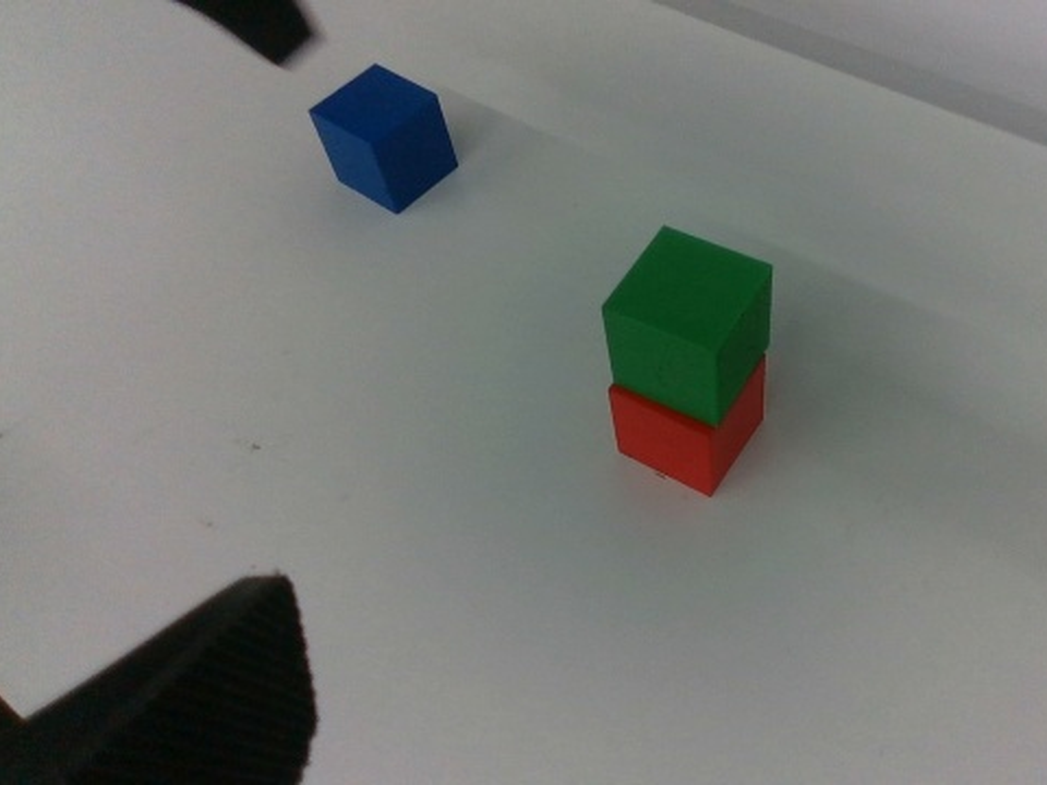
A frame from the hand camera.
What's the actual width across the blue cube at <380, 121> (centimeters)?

7.0 centimeters

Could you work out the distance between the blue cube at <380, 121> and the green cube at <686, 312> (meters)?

0.249 meters

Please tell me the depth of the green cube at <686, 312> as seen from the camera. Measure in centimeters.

37.3 centimeters

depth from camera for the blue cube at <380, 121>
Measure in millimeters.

528 millimeters

